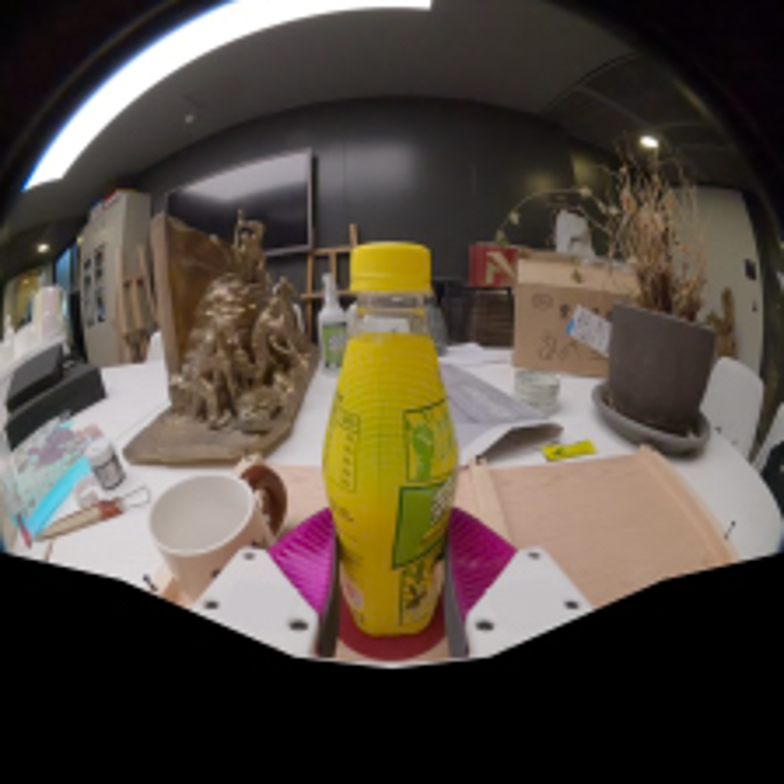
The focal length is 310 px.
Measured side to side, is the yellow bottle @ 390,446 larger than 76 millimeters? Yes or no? no
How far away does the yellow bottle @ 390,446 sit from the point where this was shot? 9.8 centimeters
